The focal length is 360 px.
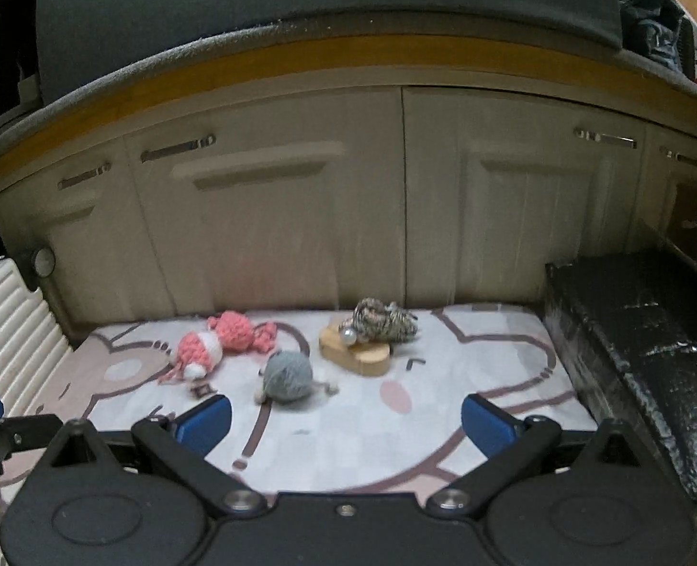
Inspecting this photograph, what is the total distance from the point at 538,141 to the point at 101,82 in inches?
19.12

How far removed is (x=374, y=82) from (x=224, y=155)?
179 mm

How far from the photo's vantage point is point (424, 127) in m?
0.331

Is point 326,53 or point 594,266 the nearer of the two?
point 326,53

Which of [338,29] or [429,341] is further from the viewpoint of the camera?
[429,341]

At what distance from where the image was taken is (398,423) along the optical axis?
0.996ft

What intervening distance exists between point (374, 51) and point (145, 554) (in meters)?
0.358

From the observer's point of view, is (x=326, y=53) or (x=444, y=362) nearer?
(x=326, y=53)

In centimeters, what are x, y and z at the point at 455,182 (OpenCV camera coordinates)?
(11.5, -11.1, 36.3)

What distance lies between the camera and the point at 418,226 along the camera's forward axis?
0.401 m

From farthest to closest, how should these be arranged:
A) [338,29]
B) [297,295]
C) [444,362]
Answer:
[297,295] > [444,362] > [338,29]

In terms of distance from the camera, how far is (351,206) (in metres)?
0.388

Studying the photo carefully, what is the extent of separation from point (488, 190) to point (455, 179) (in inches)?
1.61

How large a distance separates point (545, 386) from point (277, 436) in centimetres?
28.1

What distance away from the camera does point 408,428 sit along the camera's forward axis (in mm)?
296

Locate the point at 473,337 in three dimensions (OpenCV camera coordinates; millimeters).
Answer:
(154, 65, 413)

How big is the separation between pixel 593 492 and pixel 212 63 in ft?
1.284

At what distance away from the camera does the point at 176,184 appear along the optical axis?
1.238 feet

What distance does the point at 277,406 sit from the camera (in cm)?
33.0

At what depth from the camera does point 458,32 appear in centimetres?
25.6

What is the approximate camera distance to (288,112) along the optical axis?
1.094 ft

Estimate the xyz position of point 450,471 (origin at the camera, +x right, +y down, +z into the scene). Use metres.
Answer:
(0.084, 0.153, 0.251)

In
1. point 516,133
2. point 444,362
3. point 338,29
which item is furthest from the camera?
point 444,362
